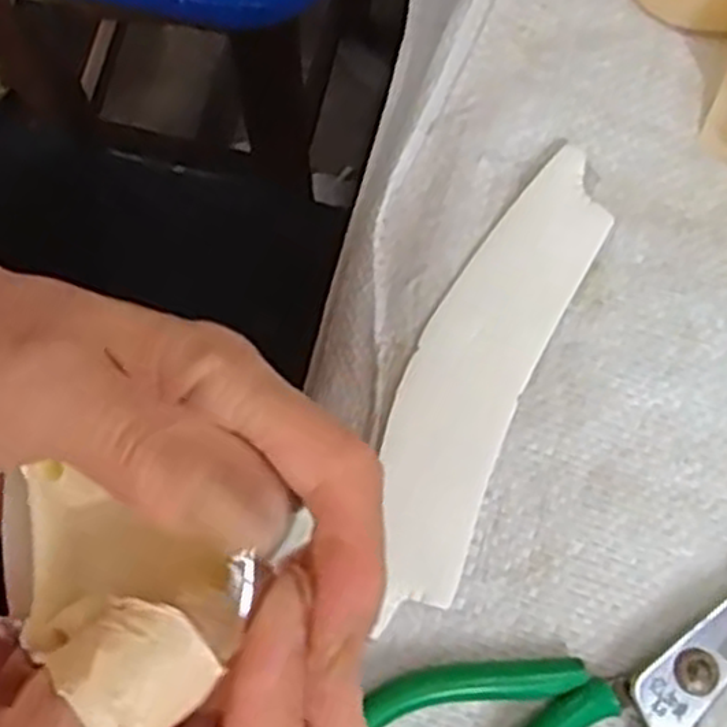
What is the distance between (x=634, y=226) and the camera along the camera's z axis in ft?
0.976

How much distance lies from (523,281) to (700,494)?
0.081 m

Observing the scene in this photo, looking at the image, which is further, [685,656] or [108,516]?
[685,656]

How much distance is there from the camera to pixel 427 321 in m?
0.287

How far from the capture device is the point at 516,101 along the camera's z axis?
0.990 feet

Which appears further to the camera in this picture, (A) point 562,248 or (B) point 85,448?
(A) point 562,248

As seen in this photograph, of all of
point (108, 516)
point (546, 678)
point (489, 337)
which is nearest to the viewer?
point (108, 516)

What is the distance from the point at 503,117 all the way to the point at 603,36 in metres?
0.047

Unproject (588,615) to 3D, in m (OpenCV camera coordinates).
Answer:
(0.063, 0.072, 0.270)

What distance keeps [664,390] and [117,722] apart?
19.3 cm

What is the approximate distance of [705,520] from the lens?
0.920 ft

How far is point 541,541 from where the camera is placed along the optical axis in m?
0.274

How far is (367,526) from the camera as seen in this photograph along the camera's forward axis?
176mm

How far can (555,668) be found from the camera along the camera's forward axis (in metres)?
0.259

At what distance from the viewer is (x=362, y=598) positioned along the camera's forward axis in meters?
0.169

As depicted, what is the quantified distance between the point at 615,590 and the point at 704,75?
0.555ft

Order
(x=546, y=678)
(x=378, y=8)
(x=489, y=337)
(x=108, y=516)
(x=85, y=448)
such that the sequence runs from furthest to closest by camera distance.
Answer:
(x=378, y=8) → (x=489, y=337) → (x=546, y=678) → (x=108, y=516) → (x=85, y=448)

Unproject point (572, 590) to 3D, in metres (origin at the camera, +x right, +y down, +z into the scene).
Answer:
(0.059, 0.065, 0.271)

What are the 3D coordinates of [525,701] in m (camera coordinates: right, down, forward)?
(0.044, 0.093, 0.259)

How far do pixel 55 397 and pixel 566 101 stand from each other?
0.678 ft

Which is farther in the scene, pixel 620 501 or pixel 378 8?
pixel 378 8

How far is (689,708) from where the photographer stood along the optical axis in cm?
25.9
